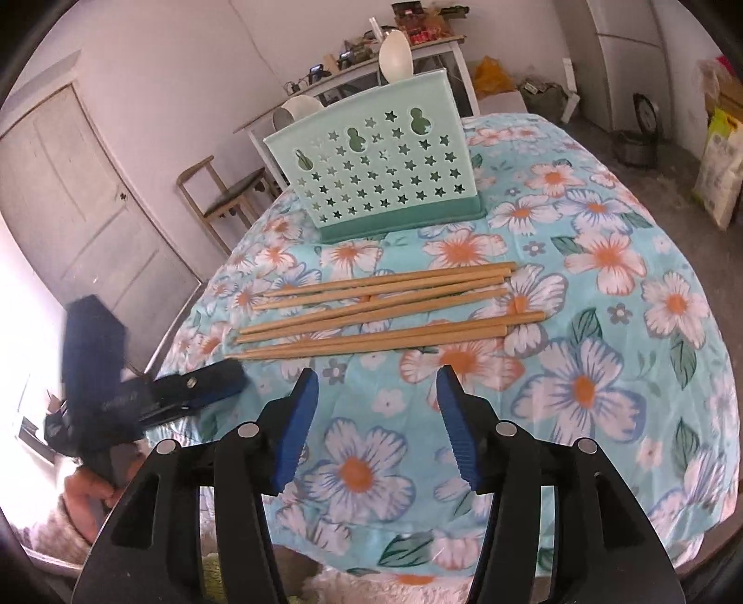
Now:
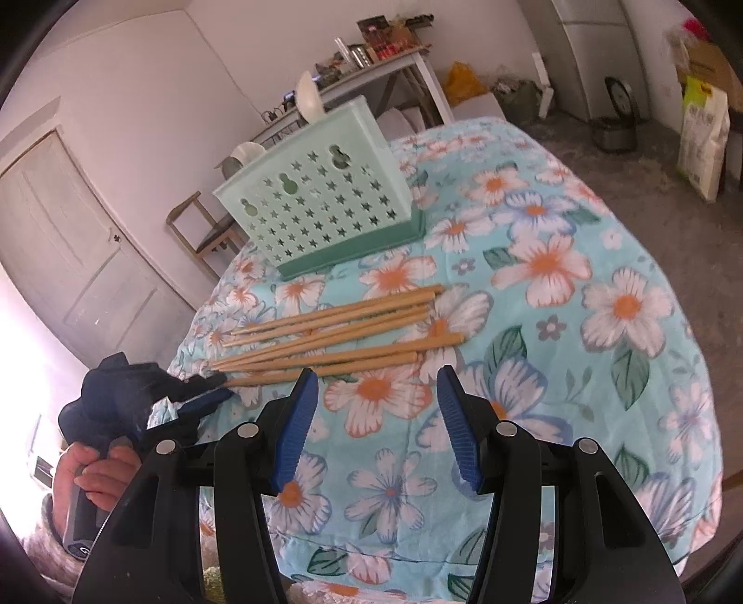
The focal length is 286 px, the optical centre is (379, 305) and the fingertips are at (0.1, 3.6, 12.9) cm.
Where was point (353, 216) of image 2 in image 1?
[419, 184]
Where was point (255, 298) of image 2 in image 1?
[293, 259]
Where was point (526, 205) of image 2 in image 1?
[587, 201]
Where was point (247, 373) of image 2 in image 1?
[287, 341]
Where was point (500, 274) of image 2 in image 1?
[570, 260]
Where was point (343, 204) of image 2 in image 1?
[411, 170]
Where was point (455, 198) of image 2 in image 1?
[513, 184]
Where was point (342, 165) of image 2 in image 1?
[421, 129]
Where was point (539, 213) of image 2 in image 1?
[600, 211]
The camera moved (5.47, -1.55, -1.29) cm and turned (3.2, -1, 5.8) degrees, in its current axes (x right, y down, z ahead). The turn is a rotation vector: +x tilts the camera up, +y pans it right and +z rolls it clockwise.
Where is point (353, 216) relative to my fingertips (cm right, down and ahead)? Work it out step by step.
In image 1: (419, 184)
Lens distortion: small
Corrected for the turn = (419, 184) rotated by (-3.2, 1, -5.8) degrees = (412, 199)
Parallax in x = 412 − 353 = 59 px
Pixels from centre = 412 − 379 = 33 px
Depth = (focal length × move right − pixels from centre × move ahead) / parallax = (286 × 5.47 − 33 × (-1.29)) / 59 = (1564.42 − (-42.57)) / 59 = 1606.99 / 59 = 27.2 cm
Right of the camera ≈ -2.5 cm
Down from the camera ≈ -8.7 cm
From the fingertips = (right, down, depth) − fingertips = (-2.5, -8.7, 27.2) − (0.1, 3.6, 12.9) = (-2.6, -12.3, 14.3) cm
Between the fingers? no
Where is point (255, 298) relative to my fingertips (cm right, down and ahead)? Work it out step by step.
In image 1: (293, 259)
Lens distortion: too large to triangulate
Estimated depth ≈ 31.8 cm
Right of the camera ≈ -14.8 cm
Down from the camera ≈ -0.9 cm
From the fingertips = (right, down, depth) − fingertips = (-14.8, -0.9, 31.8) − (0.1, 3.6, 12.9) = (-14.9, -4.5, 18.9) cm
Between the fingers? no
